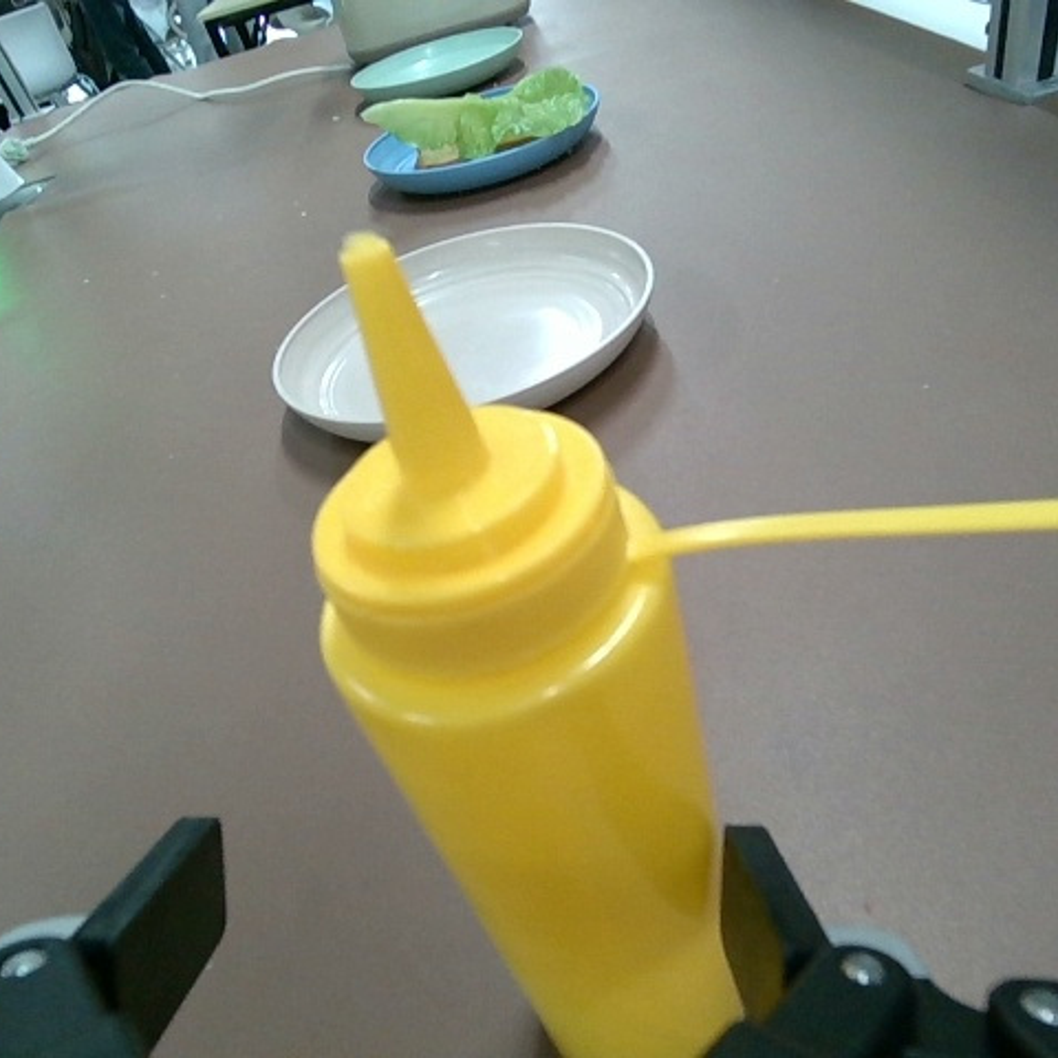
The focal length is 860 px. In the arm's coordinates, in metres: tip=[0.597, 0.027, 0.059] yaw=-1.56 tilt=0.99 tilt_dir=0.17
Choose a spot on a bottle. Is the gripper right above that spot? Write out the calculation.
Bottle: at (523, 730)
Going straight down, the gripper lands at: (556, 977)
Offset right in the image ≈ 0.026 m (as if seen from straight overhead; perspective puts the point's pixel left of the landing spot)
Offset up in the image ≈ -0.027 m (as if seen from straight overhead; perspective puts the point's pixel above the landing spot)
Image right, in the arm's axes = (cos(yaw), sin(yaw)) = (cos(-1.56), sin(-1.56)) = (0.011, -1.000)
Image up, in the arm's axes = (-sin(yaw), cos(yaw)) = (1.000, 0.011)
Move = offset right × image right + offset up × image up = 0.026 × (0.011, -1.000) + (-0.027) × (1.000, 0.011) = (-0.027, -0.026) m
New position = tip + move = (0.597, 0.027) + (-0.027, -0.026) = (0.570, 0.001) m
Length of the move = √((-0.027)² + (-0.026)²) = 0.037 m
Lined up (within 0.02 m)? 0.037 ≥ 0.02, so no
